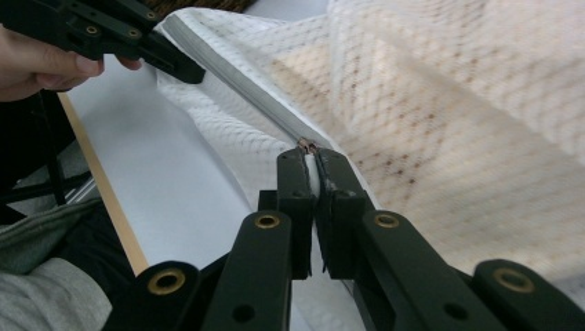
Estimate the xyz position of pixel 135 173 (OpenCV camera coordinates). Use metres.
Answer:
(-0.147, 0.007, 0.282)

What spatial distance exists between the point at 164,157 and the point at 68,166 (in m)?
1.169

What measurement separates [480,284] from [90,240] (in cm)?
37.3

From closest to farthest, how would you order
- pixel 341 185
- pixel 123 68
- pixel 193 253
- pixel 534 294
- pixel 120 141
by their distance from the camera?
1. pixel 534 294
2. pixel 341 185
3. pixel 193 253
4. pixel 120 141
5. pixel 123 68

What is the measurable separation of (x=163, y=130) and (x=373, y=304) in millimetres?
272

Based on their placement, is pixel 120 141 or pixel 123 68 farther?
pixel 123 68

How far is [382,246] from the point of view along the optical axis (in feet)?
0.207

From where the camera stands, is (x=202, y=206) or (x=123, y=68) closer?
(x=202, y=206)

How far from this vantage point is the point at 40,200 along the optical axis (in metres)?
1.171

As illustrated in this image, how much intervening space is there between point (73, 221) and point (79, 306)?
127 mm

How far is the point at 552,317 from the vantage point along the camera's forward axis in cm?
4.9

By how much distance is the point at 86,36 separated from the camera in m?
0.175

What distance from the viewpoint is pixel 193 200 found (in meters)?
0.245

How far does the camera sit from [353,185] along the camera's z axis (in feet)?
0.269

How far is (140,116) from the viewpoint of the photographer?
1.022ft

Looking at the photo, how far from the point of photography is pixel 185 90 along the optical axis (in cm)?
24.5

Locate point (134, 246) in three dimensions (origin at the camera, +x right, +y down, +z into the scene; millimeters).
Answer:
(-132, 68, 252)

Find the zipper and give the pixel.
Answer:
[242, 77]
